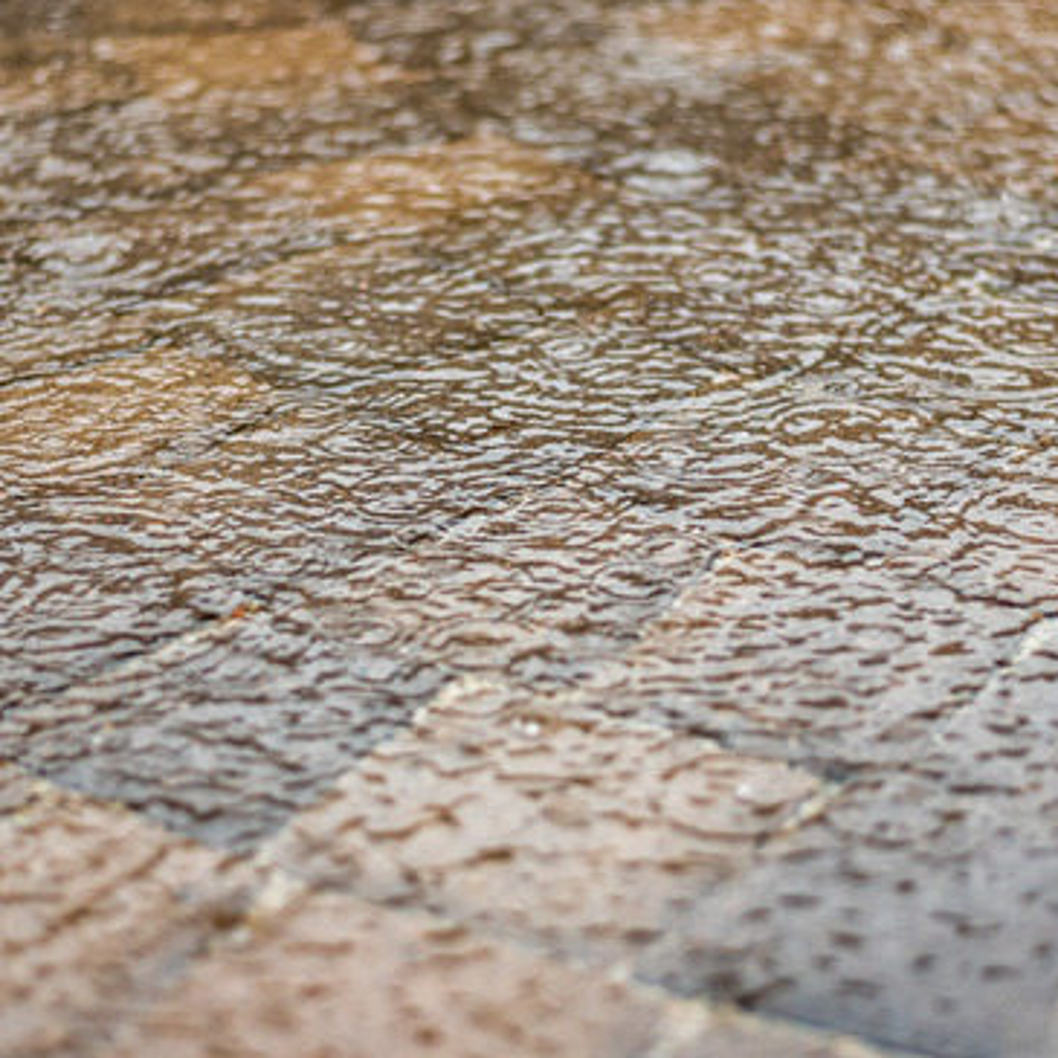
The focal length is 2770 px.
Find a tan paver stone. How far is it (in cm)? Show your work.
Position in the image: (546, 818)
Opposite edges: (285, 836), (795, 813)
Apparent size = sqrt((795 - 285)^2 + (836 - 813)^2) = 511 px
Actual size: about 19.0 cm
Distance = focal length * actual size / apparent size = 2770 * 19.0 / 511 = 103.0 cm
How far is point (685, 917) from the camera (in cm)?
98.5
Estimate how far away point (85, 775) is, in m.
1.058
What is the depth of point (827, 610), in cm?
115.1
